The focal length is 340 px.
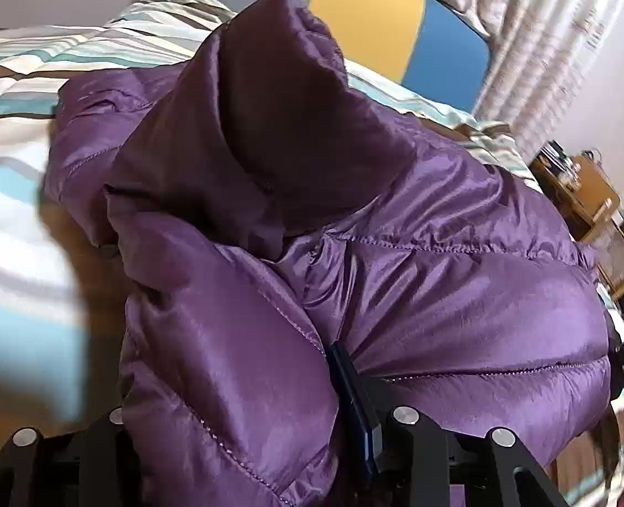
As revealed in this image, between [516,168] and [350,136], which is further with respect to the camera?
[516,168]

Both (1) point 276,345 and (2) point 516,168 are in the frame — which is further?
(2) point 516,168

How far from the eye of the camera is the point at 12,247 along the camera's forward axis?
106 mm

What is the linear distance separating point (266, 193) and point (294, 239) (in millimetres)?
35

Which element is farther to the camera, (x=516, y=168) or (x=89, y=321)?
(x=516, y=168)

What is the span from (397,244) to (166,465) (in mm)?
139

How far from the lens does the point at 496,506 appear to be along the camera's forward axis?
49 mm

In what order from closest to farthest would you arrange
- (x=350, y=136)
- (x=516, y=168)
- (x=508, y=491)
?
1. (x=508, y=491)
2. (x=350, y=136)
3. (x=516, y=168)

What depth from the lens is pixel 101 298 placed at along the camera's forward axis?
115 mm

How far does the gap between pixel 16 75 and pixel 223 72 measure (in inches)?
11.74

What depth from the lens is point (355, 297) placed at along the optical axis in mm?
136

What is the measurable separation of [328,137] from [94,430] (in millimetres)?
100

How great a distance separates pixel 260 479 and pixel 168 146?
0.317 ft

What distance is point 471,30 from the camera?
100.9 cm

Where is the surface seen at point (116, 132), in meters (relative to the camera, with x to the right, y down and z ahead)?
(-0.088, -0.058, 0.132)

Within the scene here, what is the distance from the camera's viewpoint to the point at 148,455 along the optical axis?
0.061 m

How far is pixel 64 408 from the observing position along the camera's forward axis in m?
0.081

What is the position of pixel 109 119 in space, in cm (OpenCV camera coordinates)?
(-9.6, -6.8, 13.6)

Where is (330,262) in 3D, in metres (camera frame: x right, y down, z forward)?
(0.008, 0.004, 0.142)

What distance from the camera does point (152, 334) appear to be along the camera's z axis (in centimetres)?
7.7

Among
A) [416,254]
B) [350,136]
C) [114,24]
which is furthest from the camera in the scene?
[114,24]

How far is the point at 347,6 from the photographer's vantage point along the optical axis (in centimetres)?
83.7

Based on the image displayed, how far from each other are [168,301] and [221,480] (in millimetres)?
46
